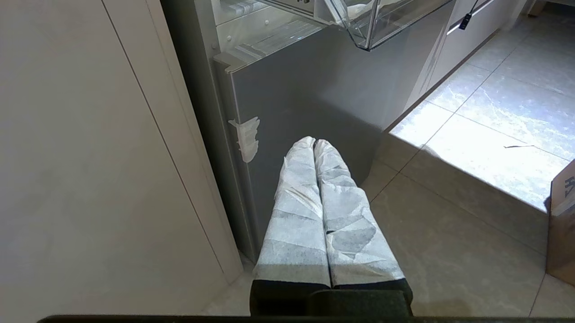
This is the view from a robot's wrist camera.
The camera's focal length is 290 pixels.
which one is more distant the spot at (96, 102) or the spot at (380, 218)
The spot at (380, 218).
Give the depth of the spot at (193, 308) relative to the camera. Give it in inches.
Approx. 36.7 inches.
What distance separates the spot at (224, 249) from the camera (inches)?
Approx. 34.8 inches.
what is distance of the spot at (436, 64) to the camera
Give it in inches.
Approx. 63.1 inches.
